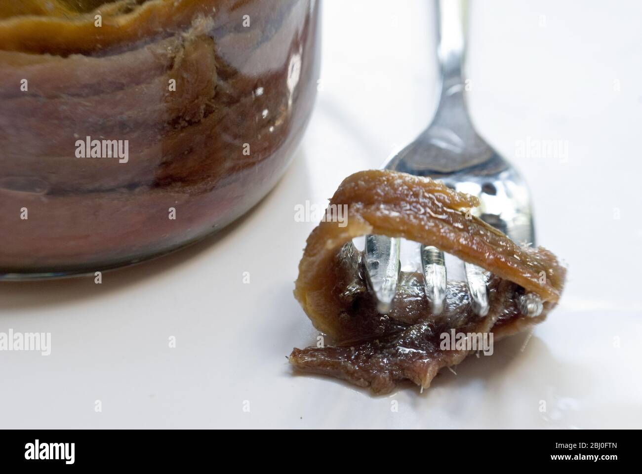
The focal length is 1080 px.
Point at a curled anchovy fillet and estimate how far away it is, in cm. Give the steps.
Pixel: (411, 309)
Edges: (303, 307), (547, 251)
Apparent span = √((547 − 303)² + (307 − 251)²) = 250 px
Actual span ≈ 3.8 cm
Depth = focal length × actual span ÷ apparent span = 1080 × 3.8 ÷ 250 = 16.4 cm
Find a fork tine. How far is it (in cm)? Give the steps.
Pixel: (382, 269)
Edges: (380, 235), (384, 313)
Apparent span = √((384 − 380)² + (313 − 235)²) = 78 px
Actual span ≈ 1.2 cm
Depth = focal length × actual span ÷ apparent span = 1080 × 1.2 ÷ 78 = 16.6 cm
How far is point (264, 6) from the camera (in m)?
0.16
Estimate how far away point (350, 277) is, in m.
0.17
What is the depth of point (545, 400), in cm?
16.0
